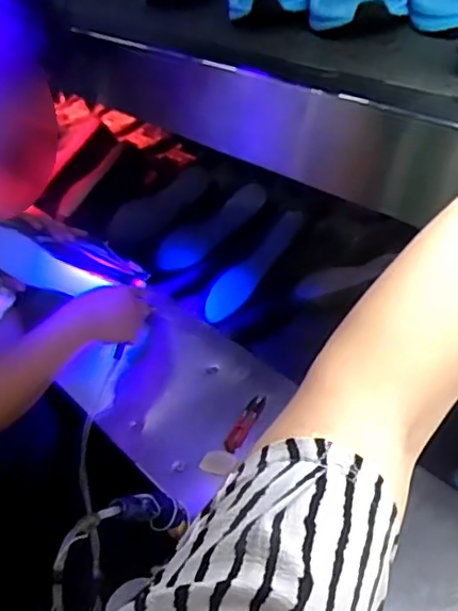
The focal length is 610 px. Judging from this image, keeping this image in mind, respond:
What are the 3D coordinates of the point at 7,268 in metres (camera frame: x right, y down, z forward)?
(-0.333, -0.051, 0.973)

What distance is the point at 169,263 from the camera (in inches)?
47.70

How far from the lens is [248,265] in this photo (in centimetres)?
115.1

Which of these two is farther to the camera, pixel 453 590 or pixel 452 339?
pixel 453 590

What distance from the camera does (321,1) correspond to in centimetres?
68.7

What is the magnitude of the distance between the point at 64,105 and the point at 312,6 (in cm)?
145.2

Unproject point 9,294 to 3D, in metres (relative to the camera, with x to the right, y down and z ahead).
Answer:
(-0.353, -0.013, 1.032)

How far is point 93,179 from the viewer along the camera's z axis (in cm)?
146.0

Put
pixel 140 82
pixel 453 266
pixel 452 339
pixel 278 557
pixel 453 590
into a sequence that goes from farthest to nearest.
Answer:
pixel 140 82, pixel 453 590, pixel 453 266, pixel 452 339, pixel 278 557

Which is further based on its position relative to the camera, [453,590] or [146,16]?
[146,16]

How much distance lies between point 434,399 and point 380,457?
4.7 centimetres

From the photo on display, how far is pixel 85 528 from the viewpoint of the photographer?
0.56 meters

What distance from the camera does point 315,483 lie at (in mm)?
213

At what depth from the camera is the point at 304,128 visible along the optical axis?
0.60 metres

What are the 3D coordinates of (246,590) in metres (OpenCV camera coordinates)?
(0.005, 0.088, 0.180)

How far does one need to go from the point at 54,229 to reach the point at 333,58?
534 millimetres

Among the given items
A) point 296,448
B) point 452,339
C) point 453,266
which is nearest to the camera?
point 296,448

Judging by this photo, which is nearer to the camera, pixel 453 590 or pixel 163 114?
pixel 453 590

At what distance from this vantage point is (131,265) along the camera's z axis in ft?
3.51

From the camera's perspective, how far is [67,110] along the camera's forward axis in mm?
2006

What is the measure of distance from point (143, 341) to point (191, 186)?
17.56 inches

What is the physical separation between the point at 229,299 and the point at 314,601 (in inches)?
36.62

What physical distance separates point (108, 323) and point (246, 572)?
26.65 inches
